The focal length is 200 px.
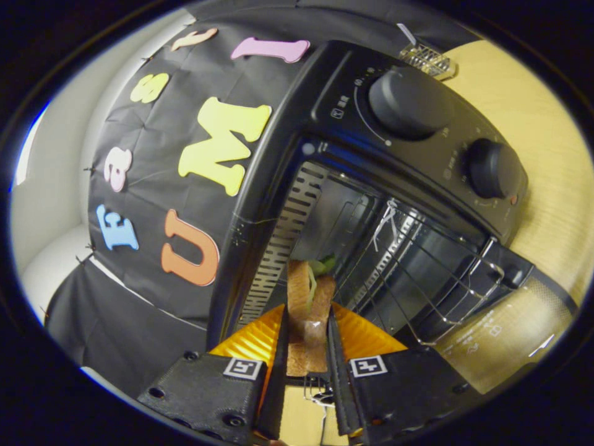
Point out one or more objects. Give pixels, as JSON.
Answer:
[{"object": "wire rack", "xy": [439, 273]}, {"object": "black toaster oven", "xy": [401, 161]}, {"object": "light wooden table", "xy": [549, 142]}]

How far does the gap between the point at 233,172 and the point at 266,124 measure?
193 millimetres

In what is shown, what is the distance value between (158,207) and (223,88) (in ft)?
1.844

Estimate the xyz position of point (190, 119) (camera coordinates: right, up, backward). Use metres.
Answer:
(-0.384, 0.426, -0.562)

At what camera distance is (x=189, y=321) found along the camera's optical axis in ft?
2.432

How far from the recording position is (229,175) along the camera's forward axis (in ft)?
1.917

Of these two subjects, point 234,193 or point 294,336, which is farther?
point 234,193

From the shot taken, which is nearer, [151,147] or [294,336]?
[294,336]

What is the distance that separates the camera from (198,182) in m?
0.610

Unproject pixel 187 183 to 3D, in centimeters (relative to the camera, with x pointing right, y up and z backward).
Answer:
(-38.0, 15.9, -62.0)

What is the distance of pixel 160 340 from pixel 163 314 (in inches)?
6.41

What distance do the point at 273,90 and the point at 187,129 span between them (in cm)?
33.9

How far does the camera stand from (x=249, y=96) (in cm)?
50.5

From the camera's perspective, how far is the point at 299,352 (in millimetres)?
106

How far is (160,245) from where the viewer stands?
699mm

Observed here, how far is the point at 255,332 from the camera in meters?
0.098

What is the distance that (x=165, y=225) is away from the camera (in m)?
0.674

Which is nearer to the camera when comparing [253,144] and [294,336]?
[294,336]
